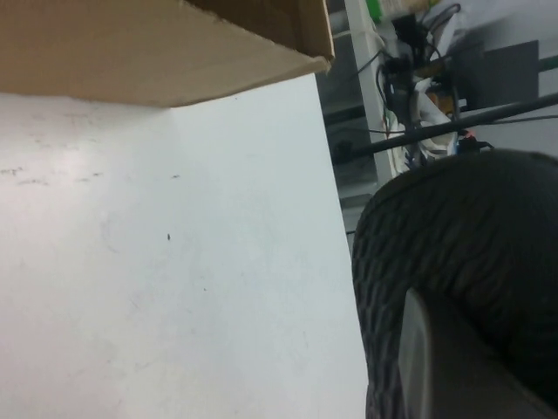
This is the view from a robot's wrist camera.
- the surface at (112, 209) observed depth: 12.3 inches
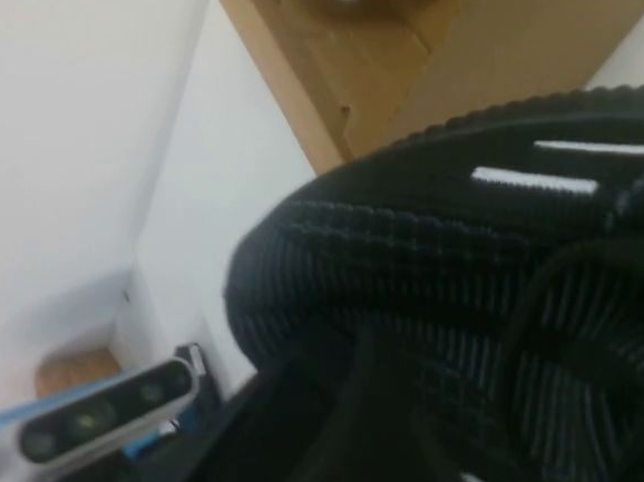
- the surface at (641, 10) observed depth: 12.6 inches
